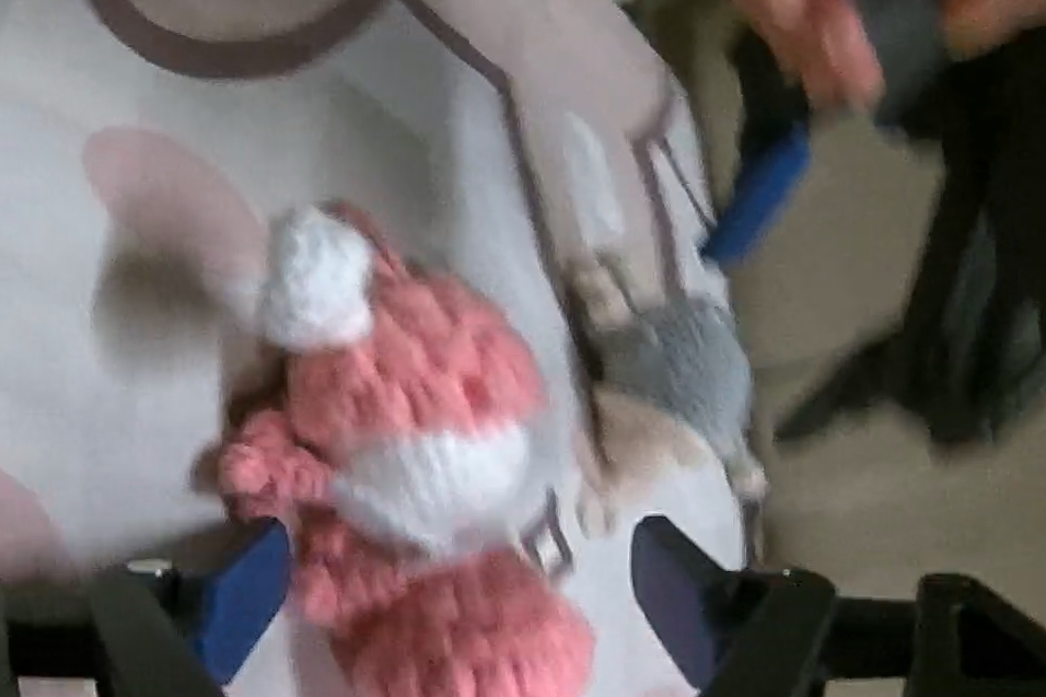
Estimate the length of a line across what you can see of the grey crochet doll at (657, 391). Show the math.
True size ~ 5.6 cm
Endpoints: (593, 395), (752, 387)
Size in the image = sqrt((752 - 593)**2 + (395 - 387)**2) = 159 px
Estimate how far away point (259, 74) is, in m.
0.203
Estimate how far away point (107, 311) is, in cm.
15.4
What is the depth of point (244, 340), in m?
0.178
